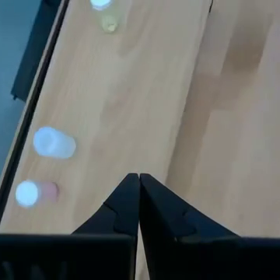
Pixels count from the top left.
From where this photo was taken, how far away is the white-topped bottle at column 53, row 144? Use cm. Around 27 cm.
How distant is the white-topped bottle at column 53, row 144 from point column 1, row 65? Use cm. Around 137 cm.
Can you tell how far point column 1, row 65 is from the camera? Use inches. Around 54 in.
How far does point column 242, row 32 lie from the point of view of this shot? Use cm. Around 38 cm.
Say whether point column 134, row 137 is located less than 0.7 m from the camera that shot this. Yep.
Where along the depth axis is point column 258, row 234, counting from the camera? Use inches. Around 13 in.
